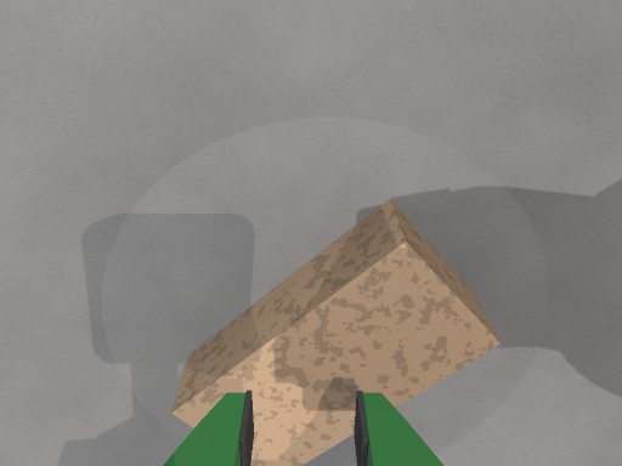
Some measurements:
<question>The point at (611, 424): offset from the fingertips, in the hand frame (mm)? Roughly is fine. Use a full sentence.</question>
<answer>The hand-frame displacement from the fingertips to the point at (611, 424) is 103 millimeters to the right, 41 millimeters down and 33 millimeters forward.</answer>
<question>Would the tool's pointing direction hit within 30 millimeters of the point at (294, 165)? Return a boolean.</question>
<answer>False</answer>
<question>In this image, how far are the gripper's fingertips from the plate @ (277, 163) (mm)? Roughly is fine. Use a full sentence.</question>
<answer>Right now, the plate @ (277, 163) is 64 millimeters from the gripper tips.</answer>
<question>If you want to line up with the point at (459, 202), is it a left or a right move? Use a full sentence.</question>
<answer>The point at (459, 202) lies to the gripper's right.</answer>
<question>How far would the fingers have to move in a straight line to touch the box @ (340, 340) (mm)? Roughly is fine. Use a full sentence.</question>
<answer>The box @ (340, 340) is located 20 millimeters from the end effector's fingertips.</answer>
